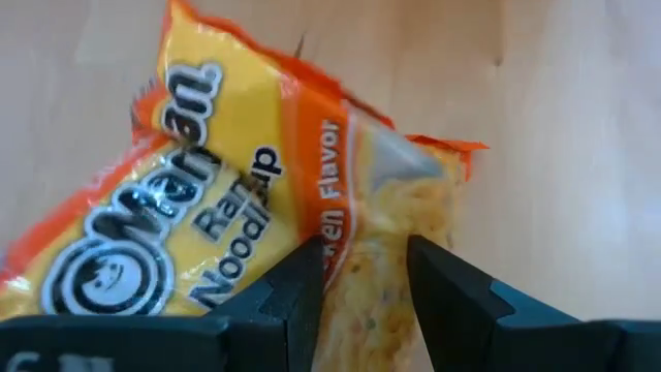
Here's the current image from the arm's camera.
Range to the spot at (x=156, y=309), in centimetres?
The spot at (x=156, y=309) sits about 7.8 centimetres away.
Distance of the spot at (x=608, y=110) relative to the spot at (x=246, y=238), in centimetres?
Best guess: 15.7 centimetres.
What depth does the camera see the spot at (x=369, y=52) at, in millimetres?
Estimated at 146 millimetres.
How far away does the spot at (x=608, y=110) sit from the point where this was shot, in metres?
It's 0.141 metres away.
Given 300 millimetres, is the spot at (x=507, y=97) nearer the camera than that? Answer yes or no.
yes
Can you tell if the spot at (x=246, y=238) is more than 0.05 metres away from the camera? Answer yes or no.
yes
